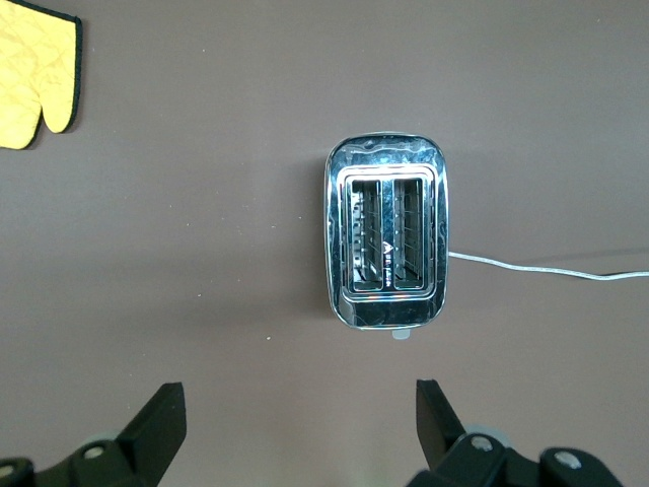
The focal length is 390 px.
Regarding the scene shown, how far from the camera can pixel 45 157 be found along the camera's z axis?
0.650 metres

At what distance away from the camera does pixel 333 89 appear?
25.40 inches

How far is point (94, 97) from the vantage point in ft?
2.105

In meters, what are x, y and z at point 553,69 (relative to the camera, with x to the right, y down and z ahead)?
(0.376, -0.292, 0.645)

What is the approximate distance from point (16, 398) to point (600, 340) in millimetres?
1057

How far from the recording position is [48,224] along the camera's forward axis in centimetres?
66.2

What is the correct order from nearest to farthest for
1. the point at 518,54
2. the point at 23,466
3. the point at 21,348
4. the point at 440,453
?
the point at 23,466 < the point at 440,453 < the point at 518,54 < the point at 21,348

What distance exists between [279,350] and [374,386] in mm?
184

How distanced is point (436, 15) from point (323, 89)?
218mm

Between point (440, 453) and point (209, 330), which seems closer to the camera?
point (440, 453)

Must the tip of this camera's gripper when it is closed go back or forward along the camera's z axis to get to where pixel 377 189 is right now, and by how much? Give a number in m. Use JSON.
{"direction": "forward", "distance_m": 0.335}

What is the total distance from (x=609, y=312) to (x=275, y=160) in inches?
25.59

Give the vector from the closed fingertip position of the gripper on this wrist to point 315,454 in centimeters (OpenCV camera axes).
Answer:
(-1.0, 32.7, 55.8)

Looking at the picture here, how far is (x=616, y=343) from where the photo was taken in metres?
0.703

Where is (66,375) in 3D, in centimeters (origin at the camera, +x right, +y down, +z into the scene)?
(-46.6, 23.4, 69.6)

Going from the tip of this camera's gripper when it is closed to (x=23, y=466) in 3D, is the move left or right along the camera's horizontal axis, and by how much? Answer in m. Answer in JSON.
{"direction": "left", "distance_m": 0.065}

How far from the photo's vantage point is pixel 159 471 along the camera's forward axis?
4.90 inches

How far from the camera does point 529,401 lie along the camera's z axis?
28.13 inches

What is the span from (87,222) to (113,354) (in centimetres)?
23.6

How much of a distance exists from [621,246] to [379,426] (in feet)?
1.756

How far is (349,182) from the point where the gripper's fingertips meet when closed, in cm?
35.2

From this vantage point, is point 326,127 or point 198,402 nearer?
point 326,127

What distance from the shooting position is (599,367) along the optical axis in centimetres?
70.8

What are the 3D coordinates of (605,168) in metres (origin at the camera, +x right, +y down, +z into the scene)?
(0.478, -0.130, 0.665)

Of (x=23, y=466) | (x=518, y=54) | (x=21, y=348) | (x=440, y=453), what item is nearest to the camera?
(x=23, y=466)

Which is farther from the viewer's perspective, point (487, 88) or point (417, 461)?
point (417, 461)

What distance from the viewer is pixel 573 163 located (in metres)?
0.664
